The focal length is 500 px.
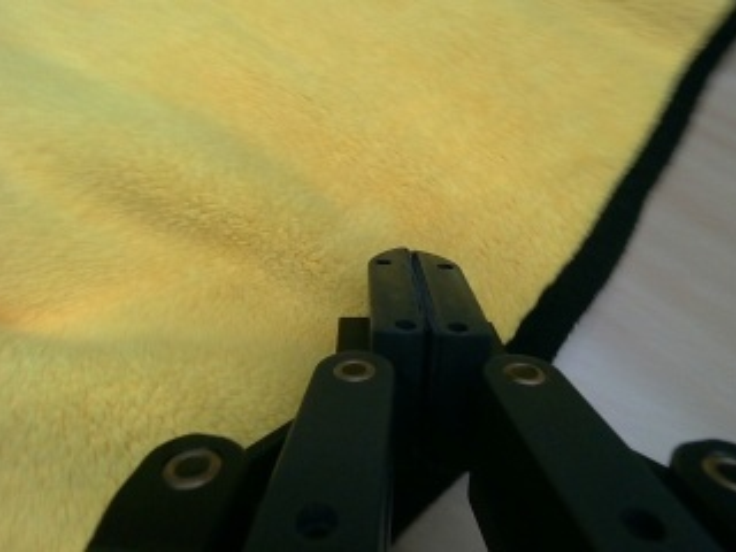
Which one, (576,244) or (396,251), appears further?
(576,244)

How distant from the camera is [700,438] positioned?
11.0 centimetres

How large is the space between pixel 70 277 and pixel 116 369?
2.3cm

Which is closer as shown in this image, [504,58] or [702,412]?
[702,412]

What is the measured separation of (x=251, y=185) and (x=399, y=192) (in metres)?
0.04

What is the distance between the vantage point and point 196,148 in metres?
0.12

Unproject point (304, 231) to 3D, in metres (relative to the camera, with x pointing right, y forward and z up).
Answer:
(-0.013, 0.105, 0.009)

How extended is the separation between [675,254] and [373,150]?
83 millimetres

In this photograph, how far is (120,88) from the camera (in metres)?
0.13

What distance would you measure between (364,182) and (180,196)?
0.04 m

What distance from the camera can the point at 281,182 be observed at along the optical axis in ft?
0.41

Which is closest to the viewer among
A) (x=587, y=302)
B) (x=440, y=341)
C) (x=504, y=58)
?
(x=440, y=341)

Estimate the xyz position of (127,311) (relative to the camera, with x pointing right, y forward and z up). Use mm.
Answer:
(-46, 96, -7)

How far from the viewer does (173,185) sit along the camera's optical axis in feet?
0.35

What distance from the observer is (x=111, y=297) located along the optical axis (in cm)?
9.7

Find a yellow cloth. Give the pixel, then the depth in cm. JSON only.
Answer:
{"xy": [226, 173], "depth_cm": 11.2}

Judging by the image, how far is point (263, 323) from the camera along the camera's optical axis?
0.10 m

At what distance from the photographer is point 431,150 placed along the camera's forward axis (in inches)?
5.33
